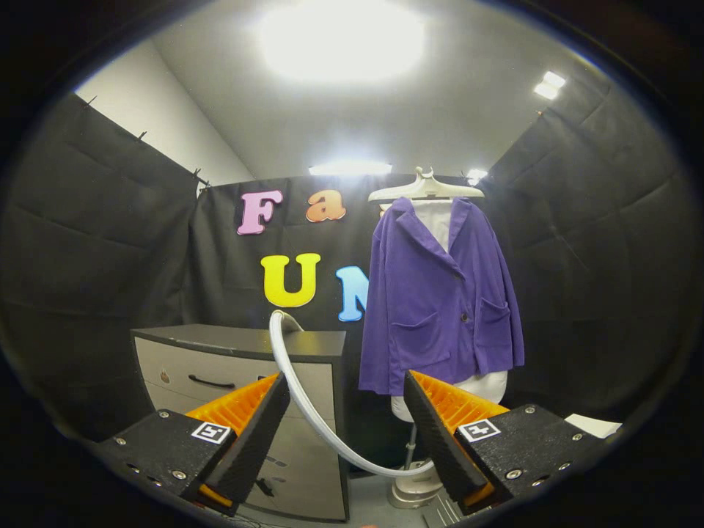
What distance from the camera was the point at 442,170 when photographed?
3.223m

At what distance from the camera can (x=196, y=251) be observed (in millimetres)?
1155

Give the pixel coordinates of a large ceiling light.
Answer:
[342,37]

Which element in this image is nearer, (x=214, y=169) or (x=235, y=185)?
(x=235, y=185)

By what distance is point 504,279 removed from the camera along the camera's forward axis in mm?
559

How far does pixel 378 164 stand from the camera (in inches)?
123.50

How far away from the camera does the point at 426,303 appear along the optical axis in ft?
1.919

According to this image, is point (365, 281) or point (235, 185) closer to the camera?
point (365, 281)

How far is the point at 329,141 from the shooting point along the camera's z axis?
101.19 inches

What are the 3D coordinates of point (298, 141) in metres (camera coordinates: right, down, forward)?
(-0.628, -1.721, 2.516)

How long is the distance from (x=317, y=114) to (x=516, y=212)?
2.180 m

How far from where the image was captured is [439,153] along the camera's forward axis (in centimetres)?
279.2

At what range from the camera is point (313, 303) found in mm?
1177

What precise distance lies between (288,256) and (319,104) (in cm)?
189.7

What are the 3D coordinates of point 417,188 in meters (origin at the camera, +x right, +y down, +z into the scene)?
(0.210, -0.279, 0.715)

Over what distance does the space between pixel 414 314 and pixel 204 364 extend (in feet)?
1.643

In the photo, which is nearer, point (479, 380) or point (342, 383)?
point (342, 383)

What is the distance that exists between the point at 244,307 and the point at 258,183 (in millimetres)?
896
